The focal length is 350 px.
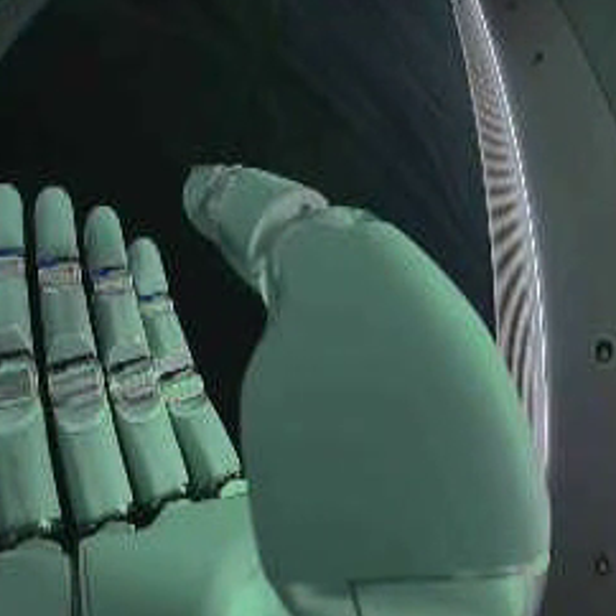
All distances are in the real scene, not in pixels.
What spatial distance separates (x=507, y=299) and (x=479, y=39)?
1.611 metres

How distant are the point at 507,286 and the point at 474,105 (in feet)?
3.563

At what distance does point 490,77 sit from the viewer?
203.5 centimetres

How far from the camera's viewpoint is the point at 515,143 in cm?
183.8

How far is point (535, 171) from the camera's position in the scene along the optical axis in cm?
170.7

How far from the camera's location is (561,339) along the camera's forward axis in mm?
1467

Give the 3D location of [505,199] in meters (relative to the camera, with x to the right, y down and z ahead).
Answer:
(1.195, -0.501, 1.854)

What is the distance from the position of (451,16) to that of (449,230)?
1.800 m

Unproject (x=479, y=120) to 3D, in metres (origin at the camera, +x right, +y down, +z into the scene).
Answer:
(1.208, -1.001, 2.083)

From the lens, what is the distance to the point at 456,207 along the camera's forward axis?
1588 mm

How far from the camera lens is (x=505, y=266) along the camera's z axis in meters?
1.790

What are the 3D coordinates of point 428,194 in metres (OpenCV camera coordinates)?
(0.528, -0.383, 1.408)

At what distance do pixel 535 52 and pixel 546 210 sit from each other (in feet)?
2.895

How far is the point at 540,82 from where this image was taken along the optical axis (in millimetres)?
1694

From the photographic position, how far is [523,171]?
1.779 m

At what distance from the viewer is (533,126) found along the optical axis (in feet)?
5.697
